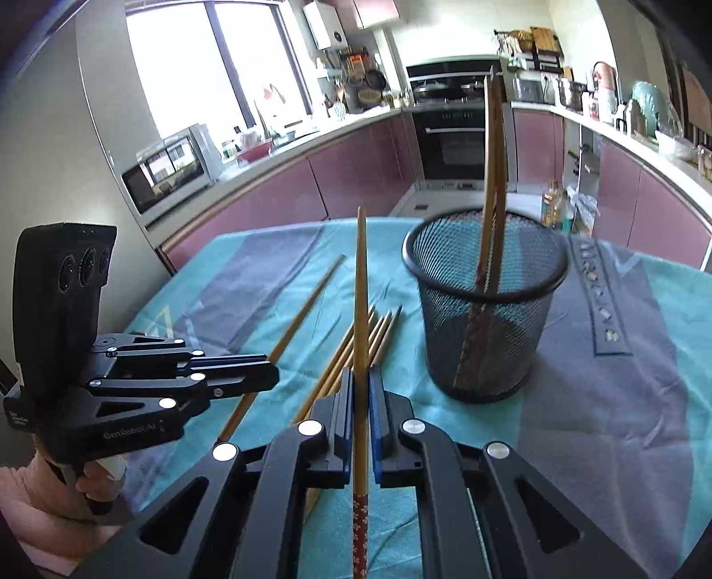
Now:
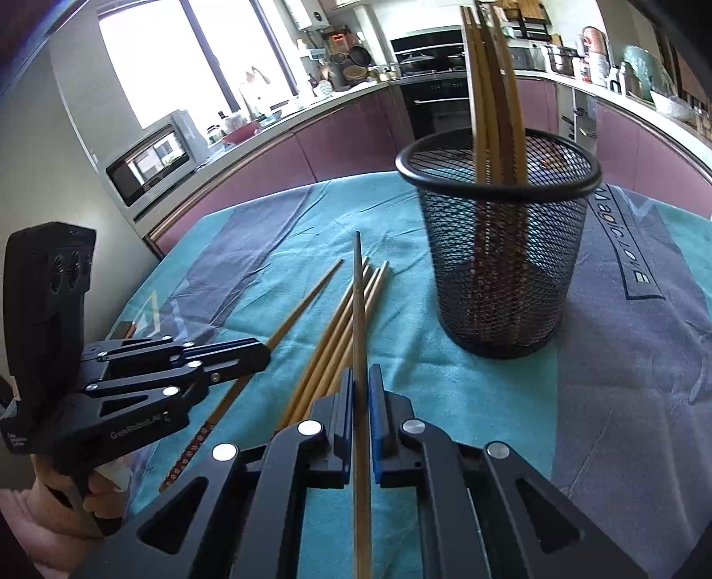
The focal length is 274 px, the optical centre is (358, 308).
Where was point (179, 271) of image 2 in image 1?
[192, 290]
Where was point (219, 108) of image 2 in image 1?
[235, 122]
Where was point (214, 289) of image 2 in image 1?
[228, 315]
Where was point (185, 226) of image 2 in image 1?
[196, 242]
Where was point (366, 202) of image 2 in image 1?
[372, 248]
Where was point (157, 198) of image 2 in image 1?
[171, 209]
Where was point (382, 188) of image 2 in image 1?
[388, 235]
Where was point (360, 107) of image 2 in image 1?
[372, 133]
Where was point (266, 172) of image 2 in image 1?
[277, 194]
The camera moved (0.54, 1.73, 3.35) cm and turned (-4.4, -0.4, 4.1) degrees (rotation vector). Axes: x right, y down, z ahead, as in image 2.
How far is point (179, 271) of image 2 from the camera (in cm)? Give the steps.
In image 1: (192, 290)
Lens distortion: too large to triangulate
Depth by eye ≈ 34.9 cm
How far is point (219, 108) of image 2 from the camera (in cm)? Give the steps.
In image 1: (235, 122)
Lens distortion: too large to triangulate
Depth by eye ≈ 119.3 cm
